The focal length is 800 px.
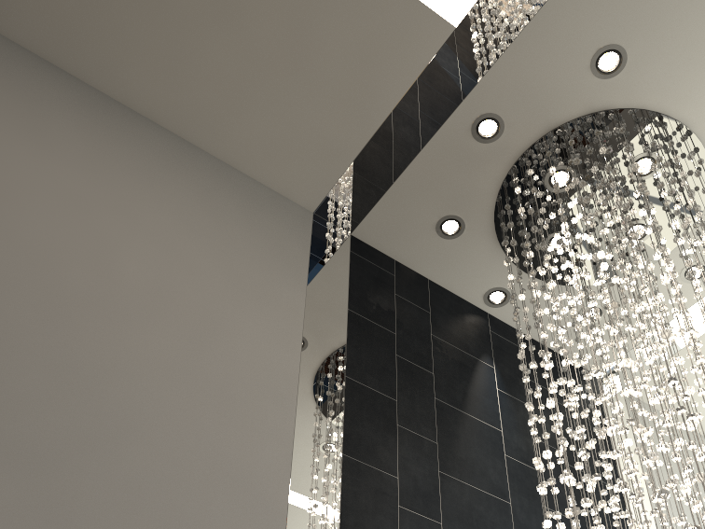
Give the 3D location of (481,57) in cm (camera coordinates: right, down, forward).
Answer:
(70, -109, 479)

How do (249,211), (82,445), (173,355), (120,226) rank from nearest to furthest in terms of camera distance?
(82,445) < (173,355) < (120,226) < (249,211)

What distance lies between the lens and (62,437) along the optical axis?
3216 mm

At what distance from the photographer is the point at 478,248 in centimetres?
560

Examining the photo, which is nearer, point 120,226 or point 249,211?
point 120,226

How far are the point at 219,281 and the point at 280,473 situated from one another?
1189 millimetres

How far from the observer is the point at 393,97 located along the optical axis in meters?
4.94

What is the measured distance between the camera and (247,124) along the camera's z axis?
16.6 feet

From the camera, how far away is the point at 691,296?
5.84 meters

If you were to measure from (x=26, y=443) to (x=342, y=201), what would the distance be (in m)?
2.82

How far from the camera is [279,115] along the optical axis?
5.02 meters

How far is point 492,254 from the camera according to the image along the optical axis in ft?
18.5

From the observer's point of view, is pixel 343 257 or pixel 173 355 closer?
pixel 173 355

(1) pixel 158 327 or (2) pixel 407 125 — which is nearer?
(1) pixel 158 327

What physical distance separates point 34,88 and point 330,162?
1733 mm

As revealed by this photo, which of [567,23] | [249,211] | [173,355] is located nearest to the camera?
[173,355]

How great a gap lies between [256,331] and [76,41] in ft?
6.25

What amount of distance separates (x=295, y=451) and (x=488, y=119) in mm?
2306

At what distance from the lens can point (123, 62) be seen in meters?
4.83

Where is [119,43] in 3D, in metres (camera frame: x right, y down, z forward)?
(-1.29, -1.19, 4.76)

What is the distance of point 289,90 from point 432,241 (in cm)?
138

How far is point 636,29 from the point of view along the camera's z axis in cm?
469

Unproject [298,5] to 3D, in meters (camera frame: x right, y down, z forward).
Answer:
(-0.29, -1.32, 4.63)
